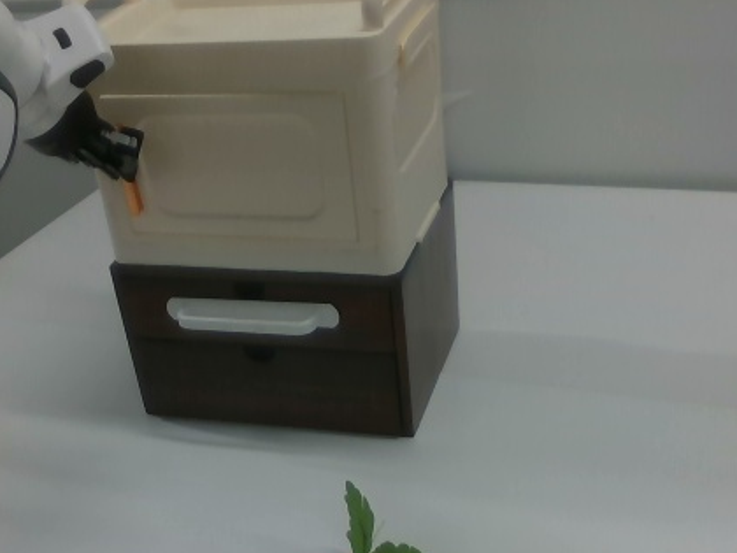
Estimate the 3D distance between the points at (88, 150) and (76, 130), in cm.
5.0
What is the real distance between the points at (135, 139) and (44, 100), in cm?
12.6
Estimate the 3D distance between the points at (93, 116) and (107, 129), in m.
0.03
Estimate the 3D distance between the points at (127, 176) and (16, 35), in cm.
26.4
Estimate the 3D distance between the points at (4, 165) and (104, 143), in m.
0.18
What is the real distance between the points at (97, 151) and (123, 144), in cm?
3.3
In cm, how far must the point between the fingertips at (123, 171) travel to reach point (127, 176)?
2.2
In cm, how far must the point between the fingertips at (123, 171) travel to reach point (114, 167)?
4.9
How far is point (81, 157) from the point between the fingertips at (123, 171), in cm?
7.2
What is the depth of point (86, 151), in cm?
103.4
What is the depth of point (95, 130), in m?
1.01
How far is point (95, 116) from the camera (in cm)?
100.4
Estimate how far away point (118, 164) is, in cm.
108.6
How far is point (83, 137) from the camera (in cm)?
99.9
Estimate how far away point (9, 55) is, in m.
0.86
